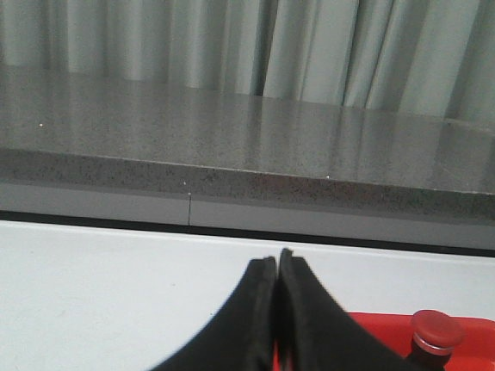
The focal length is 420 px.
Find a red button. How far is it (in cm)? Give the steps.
Pixel: (441, 331)
Endpoints: (415, 331), (463, 331)
Apparent span = 463 − 415 = 48 px
Physical span ≈ 3.6 cm
Distance = focal length × physical span ÷ apparent span = 420 × 3.6 ÷ 48 = 31.5 cm
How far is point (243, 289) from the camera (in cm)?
9.9
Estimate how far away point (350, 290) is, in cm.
49.2
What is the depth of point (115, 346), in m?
0.369
